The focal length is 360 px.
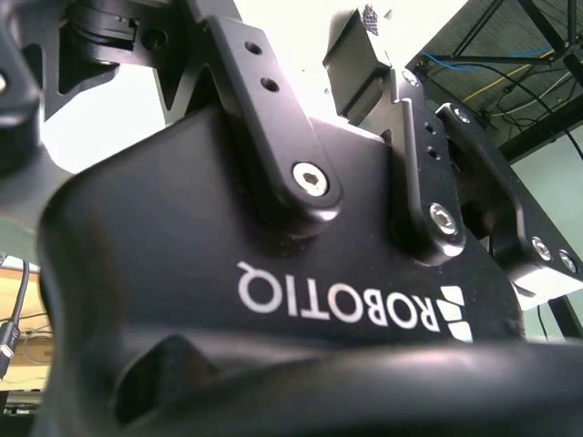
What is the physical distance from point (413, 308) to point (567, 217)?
1774mm

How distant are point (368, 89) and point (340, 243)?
94 mm

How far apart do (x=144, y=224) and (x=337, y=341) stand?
4.1 centimetres

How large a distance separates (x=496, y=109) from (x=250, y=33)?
1.555 meters

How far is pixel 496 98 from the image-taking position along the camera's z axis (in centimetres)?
133.8

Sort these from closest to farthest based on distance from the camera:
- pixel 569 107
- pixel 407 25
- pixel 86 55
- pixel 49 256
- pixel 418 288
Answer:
pixel 49 256 < pixel 418 288 < pixel 86 55 < pixel 407 25 < pixel 569 107

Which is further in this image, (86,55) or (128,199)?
(86,55)

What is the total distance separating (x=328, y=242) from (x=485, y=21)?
127.5 centimetres

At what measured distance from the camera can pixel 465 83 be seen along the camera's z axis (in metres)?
1.268

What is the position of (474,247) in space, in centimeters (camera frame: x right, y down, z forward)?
(5.2, 0.8, 10.1)

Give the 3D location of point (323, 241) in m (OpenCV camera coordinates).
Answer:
(0.007, 0.005, 0.077)

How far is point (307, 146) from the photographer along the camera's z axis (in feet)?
0.266

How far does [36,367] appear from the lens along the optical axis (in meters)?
1.301

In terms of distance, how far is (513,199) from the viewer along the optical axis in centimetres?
11.8

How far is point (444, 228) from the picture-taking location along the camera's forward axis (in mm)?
88

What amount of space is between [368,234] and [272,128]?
33 millimetres

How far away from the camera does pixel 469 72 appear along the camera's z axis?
1229 millimetres

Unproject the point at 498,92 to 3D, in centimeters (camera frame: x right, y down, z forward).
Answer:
(76.9, -45.9, 131.2)

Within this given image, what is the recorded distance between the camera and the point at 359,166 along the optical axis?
0.098m

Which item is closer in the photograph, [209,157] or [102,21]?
[209,157]

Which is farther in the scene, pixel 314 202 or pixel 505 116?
pixel 505 116

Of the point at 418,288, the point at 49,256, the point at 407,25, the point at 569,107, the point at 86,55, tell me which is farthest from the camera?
the point at 569,107

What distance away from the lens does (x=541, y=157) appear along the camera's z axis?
5.132ft
